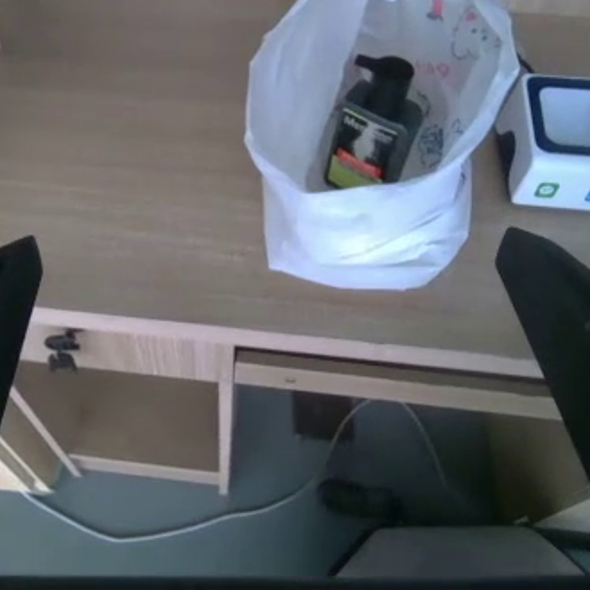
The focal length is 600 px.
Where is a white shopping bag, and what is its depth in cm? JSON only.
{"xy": [364, 214], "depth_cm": 42.1}
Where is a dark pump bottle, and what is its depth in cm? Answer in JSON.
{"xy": [364, 124], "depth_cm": 48.1}
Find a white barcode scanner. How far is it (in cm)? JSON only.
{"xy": [574, 142], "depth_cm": 51.4}
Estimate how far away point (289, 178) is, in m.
0.44
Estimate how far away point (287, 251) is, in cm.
47.8
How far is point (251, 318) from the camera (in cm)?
47.9
